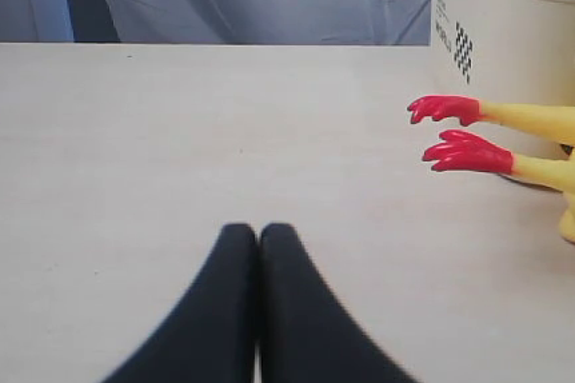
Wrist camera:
Were the photo reflected across its horizontal midline, where would the red feet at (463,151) end up, left or right? right
If the camera were level and pointing due north, would the red feet be toward the west or east? east
